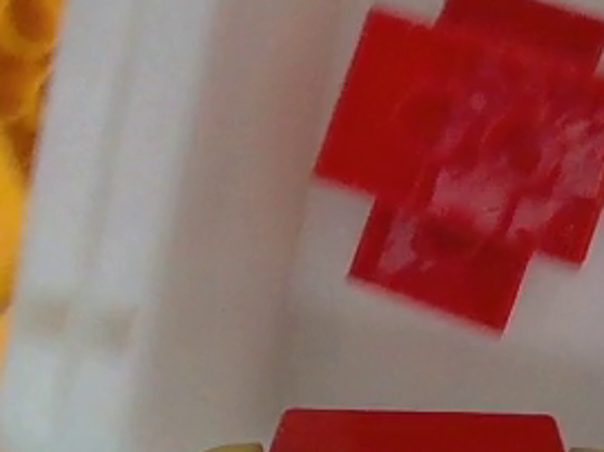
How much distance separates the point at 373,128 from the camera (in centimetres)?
14.5

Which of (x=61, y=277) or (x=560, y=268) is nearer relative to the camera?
(x=61, y=277)

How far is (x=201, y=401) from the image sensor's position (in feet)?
0.485

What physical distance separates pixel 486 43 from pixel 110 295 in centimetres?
7.0

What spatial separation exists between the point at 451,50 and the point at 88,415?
0.257 feet

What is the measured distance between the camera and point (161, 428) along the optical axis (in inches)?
5.23

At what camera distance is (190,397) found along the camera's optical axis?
0.142m

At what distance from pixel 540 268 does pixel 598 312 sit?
0.050ft

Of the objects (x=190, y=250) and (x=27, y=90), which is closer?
(x=190, y=250)

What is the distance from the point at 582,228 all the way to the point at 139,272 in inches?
2.71

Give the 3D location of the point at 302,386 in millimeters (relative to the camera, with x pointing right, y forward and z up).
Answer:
(0, 193, -35)

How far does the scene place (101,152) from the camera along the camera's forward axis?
0.123m

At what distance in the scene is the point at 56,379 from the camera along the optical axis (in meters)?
0.124

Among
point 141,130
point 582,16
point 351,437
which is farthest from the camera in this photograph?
point 582,16

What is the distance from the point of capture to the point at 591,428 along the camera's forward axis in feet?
0.590

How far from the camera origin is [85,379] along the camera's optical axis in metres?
0.123

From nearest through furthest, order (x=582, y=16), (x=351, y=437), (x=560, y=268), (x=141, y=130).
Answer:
(x=351, y=437) < (x=141, y=130) < (x=582, y=16) < (x=560, y=268)

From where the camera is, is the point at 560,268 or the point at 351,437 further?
the point at 560,268

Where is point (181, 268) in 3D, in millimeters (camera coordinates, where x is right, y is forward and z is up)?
(-17, 128, -6)

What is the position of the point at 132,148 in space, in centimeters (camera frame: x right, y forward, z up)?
(-2.3, 12.2, 1.1)

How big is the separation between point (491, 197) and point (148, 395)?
61mm

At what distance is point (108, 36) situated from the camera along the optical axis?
0.123 m

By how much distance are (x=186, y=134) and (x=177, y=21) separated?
0.051 ft
